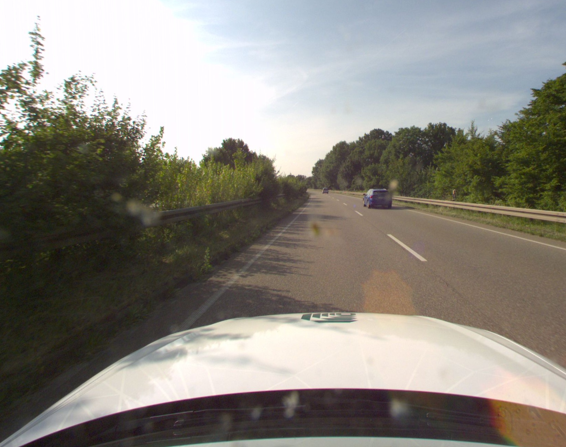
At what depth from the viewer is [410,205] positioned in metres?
24.5

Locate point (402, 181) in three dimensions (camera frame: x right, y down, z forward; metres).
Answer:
(15.60, -5.34, 41.30)

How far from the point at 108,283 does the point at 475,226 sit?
11.7 meters

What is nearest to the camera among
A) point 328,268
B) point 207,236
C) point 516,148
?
point 328,268

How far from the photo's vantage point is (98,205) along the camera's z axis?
451 cm

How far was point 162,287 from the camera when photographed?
5.14 meters

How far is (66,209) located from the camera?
4.30 metres

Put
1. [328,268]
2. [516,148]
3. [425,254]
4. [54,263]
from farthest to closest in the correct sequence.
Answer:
1. [516,148]
2. [425,254]
3. [328,268]
4. [54,263]

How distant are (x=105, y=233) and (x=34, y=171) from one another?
171cm

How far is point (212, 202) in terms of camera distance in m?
11.4

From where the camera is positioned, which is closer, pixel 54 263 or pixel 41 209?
pixel 41 209

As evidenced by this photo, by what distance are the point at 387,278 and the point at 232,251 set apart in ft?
13.1

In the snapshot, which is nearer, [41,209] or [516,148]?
[41,209]

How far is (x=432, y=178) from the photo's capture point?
3764 centimetres

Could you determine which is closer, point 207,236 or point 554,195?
point 207,236

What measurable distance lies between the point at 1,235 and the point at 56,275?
3.40 feet

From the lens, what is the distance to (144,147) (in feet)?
21.5

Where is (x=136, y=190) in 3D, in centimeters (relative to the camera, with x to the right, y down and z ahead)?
(-223, -53, 548)

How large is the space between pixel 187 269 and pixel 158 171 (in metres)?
1.73

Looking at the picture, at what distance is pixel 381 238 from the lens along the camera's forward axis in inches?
385

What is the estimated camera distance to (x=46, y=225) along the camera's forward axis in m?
4.50

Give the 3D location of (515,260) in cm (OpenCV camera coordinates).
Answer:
(472, 75, 634)

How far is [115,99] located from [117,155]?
1297 mm
